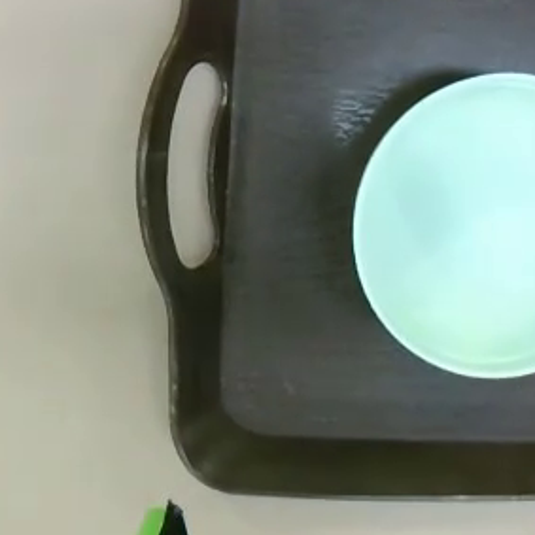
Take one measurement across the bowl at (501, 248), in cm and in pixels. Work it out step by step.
Real size ≈ 13.2 cm
Edges: (500, 74), (500, 379)
Apparent size = 379 - 74 = 305 px
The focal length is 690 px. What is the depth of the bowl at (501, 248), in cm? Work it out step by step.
Depth = focal length * real size / apparent size = 690 * 13.2 / 305 = 29.9 cm
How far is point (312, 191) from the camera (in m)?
0.300
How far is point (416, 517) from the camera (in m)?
0.354
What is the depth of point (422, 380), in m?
0.329
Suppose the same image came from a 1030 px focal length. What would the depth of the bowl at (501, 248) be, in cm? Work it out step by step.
Depth = focal length * real size / apparent size = 1030 * 13.2 / 305 = 44.6 cm
